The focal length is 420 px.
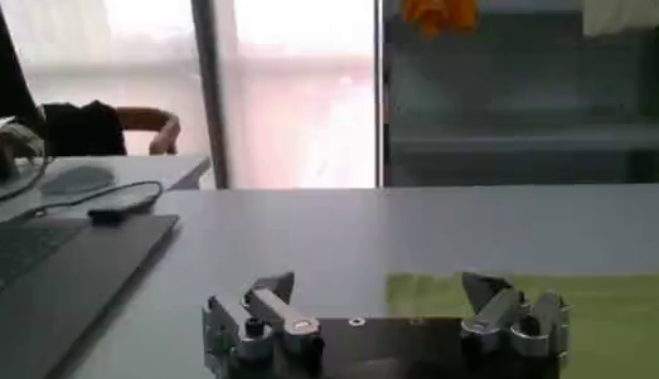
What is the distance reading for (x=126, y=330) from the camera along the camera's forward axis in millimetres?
341

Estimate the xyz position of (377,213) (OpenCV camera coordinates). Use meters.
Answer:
(0.062, 0.030, 0.531)

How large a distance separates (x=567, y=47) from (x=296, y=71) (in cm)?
99.8

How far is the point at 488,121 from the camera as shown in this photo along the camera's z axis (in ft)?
4.19

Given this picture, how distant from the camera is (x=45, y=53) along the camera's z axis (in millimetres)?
1791

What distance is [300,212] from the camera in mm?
548

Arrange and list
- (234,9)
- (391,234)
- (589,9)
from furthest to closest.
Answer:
(234,9)
(589,9)
(391,234)

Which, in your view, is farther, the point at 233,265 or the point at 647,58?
the point at 647,58

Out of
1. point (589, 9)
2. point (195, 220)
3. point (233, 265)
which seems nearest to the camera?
point (233, 265)

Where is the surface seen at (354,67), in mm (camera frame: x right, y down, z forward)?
(102, -486, 1639)

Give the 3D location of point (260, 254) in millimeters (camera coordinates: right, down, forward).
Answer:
(-72, 69, 445)

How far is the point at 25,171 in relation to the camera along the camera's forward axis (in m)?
0.76

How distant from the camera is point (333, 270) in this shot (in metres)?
0.41

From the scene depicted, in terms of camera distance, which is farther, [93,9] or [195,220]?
[93,9]

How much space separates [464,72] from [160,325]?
1.32 m

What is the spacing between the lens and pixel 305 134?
176.9 centimetres

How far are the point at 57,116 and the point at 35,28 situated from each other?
0.53 metres

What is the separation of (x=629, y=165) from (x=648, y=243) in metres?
1.27

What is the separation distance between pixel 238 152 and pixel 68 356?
157.2cm

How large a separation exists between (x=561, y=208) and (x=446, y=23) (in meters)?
0.66

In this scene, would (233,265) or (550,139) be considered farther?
(550,139)

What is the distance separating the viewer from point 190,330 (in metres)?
0.34

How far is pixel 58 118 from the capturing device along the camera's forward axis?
1525 mm
